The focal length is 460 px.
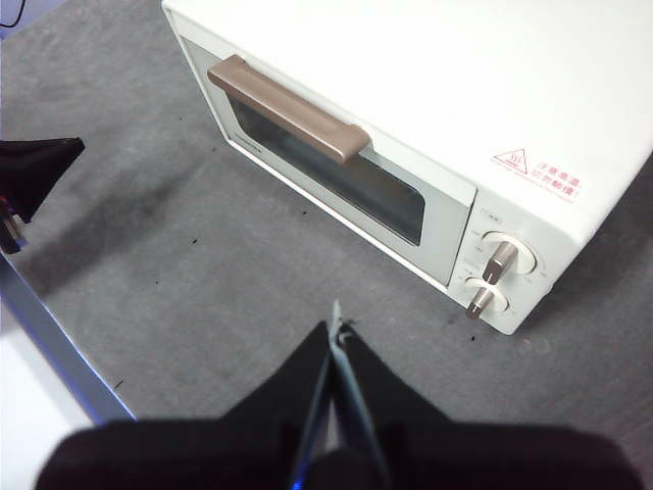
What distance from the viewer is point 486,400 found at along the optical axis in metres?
0.397

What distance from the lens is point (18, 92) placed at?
62.9 cm

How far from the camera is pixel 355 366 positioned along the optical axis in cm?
10.0

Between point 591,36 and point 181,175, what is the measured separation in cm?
42.4

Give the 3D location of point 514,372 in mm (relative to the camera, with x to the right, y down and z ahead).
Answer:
(158, 113, 405)

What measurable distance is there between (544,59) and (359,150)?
0.132 meters

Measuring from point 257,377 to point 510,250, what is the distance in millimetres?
257

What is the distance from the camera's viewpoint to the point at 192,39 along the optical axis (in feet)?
1.251

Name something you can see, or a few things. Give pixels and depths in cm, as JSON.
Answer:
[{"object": "oven", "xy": [429, 92], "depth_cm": 29.6}, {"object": "beige handle", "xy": [291, 111], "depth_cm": 31.3}]

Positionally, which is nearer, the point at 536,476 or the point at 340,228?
the point at 536,476

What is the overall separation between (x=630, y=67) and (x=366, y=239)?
0.246 metres

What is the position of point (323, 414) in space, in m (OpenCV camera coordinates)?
(-0.002, 0.039, 0.105)

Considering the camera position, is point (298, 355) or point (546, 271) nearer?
point (298, 355)

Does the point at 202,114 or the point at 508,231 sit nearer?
the point at 508,231

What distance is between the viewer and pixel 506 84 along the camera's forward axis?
29.3cm

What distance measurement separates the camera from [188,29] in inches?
14.67

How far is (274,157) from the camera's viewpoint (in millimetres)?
465

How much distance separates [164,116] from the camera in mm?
584
